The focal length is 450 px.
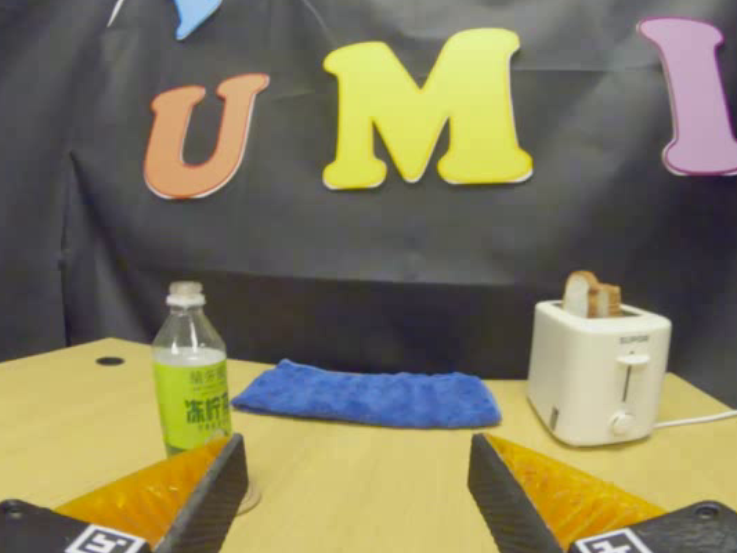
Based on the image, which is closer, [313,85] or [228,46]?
[313,85]

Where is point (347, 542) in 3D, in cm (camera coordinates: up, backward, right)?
(-23.6, -28.3, -1.5)

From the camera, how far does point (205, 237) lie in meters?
0.81

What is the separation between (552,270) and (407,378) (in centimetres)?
28.8

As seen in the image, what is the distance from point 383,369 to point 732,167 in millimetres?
679

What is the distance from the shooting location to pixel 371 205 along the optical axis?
71.7cm

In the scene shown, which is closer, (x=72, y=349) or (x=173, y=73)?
(x=72, y=349)

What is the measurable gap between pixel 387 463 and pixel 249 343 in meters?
0.45

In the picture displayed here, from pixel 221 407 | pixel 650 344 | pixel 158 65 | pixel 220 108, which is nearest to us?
pixel 221 407

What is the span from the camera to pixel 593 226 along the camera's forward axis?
1.941 ft

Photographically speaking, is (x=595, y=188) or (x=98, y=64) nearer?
(x=595, y=188)

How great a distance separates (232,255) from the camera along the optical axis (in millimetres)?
793

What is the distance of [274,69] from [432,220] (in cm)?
47.9

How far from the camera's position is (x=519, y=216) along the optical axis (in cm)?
63.5

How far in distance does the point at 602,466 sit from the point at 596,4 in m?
0.78

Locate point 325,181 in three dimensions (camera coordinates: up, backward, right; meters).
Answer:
(0.185, -0.742, -0.074)

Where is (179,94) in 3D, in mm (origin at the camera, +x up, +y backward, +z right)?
(465, -857, -435)

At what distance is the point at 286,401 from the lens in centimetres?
55.6

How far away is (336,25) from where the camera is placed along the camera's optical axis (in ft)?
2.39

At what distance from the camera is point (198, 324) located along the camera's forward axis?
32.2cm

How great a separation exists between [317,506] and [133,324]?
74.8 cm

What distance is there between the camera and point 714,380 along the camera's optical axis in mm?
540

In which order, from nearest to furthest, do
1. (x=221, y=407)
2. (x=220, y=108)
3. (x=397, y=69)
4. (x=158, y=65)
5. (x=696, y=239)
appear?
1. (x=221, y=407)
2. (x=696, y=239)
3. (x=397, y=69)
4. (x=220, y=108)
5. (x=158, y=65)
